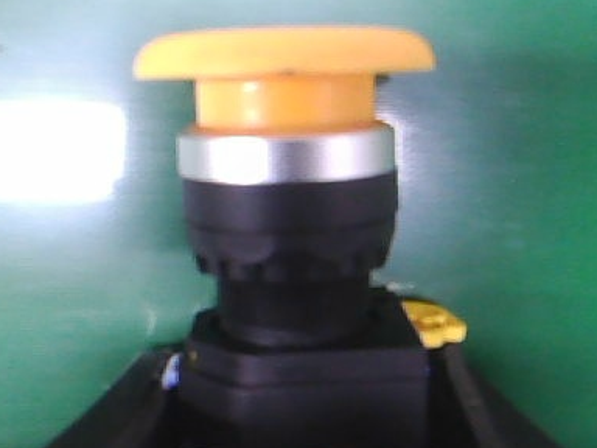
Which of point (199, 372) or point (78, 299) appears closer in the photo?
point (199, 372)

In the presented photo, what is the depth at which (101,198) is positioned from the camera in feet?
0.404

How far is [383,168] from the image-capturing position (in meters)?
0.099

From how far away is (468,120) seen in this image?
125 millimetres

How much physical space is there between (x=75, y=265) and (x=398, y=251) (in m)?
0.053

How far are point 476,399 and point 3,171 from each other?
0.080m

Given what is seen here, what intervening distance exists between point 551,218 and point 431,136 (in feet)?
0.081

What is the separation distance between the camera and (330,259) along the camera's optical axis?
9.6 cm

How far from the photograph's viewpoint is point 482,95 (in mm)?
125

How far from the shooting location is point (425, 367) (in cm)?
10.0

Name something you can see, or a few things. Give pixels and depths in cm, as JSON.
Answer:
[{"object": "yellow-orange cap", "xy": [283, 52], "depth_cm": 9.0}, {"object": "button", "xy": [283, 176], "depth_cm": 9.3}]

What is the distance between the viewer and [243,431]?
10.0cm

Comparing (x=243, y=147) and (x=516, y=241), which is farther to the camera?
(x=516, y=241)

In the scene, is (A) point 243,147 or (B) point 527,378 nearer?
(A) point 243,147

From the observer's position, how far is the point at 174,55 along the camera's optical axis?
0.304 feet

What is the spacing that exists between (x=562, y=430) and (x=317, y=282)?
0.205ft

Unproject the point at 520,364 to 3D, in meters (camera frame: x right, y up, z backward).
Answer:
(0.038, -0.024, -0.131)

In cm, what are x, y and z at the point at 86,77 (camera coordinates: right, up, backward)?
(-3.3, 2.3, -12.1)
